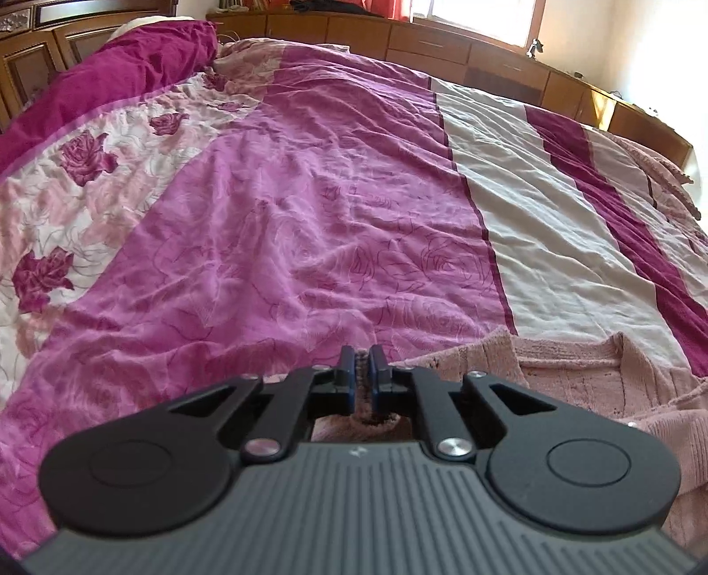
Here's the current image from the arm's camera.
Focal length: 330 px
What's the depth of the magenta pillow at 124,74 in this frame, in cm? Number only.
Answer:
46.1
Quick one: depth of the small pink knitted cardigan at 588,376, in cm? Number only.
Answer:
23.6
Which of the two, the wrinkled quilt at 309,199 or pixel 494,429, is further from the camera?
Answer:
wrinkled quilt at 309,199
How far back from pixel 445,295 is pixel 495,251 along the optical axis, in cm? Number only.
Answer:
5.2
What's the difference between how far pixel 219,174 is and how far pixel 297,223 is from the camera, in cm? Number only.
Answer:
6.6
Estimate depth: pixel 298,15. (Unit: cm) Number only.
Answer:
154.6
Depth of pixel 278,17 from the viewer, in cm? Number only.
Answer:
154.5
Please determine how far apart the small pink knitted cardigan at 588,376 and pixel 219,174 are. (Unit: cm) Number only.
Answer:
47.8
